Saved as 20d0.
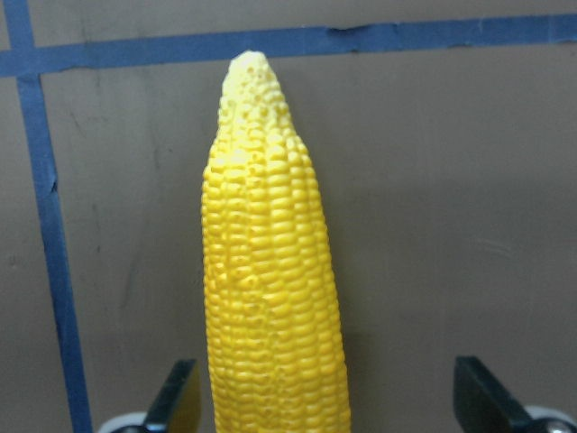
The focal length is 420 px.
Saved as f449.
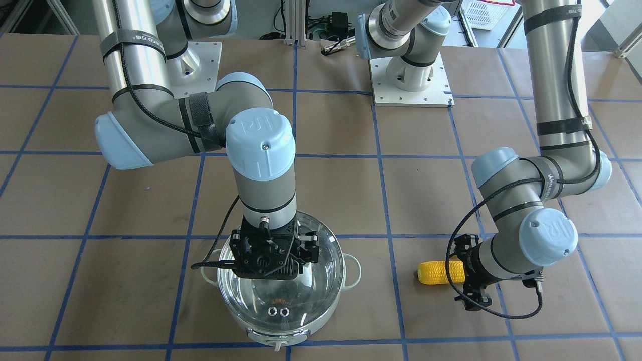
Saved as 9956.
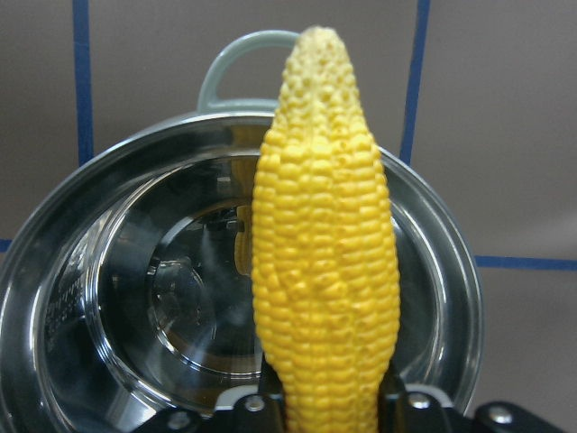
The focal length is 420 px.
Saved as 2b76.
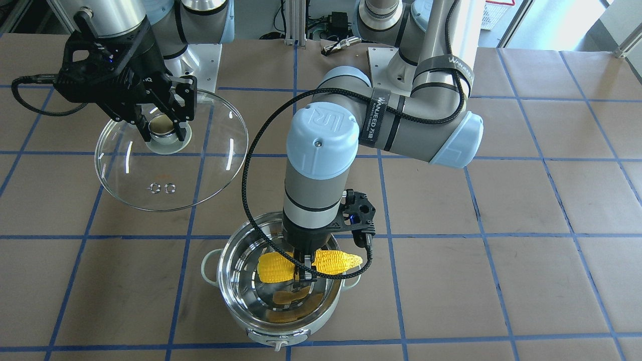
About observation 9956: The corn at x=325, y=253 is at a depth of 12.1 cm.
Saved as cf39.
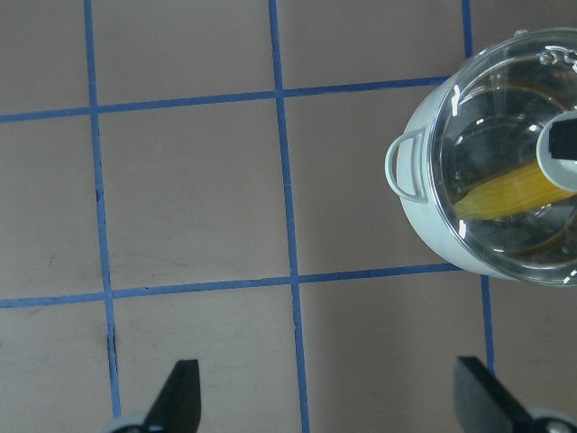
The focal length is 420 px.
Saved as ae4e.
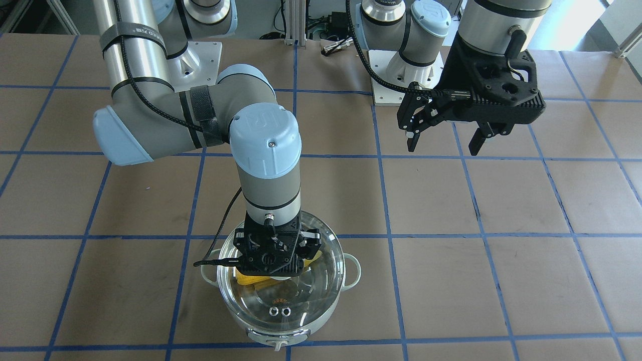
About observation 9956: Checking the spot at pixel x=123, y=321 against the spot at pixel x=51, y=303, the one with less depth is the spot at pixel x=51, y=303.
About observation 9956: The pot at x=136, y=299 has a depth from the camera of 28.2 cm.
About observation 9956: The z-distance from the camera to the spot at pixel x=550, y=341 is 39.9 cm.
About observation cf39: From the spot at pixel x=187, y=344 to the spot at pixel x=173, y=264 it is 10.3 cm.
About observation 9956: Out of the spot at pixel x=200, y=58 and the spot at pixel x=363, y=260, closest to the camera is the spot at pixel x=363, y=260.
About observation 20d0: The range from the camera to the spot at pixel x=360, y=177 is 16.6 cm.
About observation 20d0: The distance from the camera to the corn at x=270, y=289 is 13.2 cm.
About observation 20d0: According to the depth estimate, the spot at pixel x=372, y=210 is 16.8 cm from the camera.
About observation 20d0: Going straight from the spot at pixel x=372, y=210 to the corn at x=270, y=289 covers 5.9 cm.
